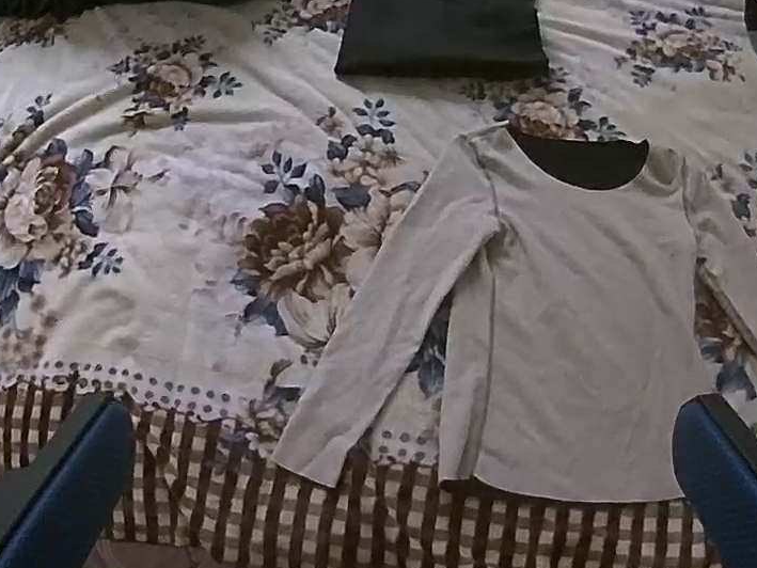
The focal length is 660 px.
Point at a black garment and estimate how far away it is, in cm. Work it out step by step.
Location: (435, 19)
Opposite edges: (348, 15), (537, 19)
Apparent span = sqrt((537 - 348)**2 + (19 - 15)**2) = 189 px
Real span ~ 29.1 cm
Distance = focal length * real span / apparent span = 660 * 29.1 / 189 = 101.6 cm
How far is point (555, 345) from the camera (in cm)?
72.4
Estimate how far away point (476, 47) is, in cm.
93.6
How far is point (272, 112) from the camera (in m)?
0.92
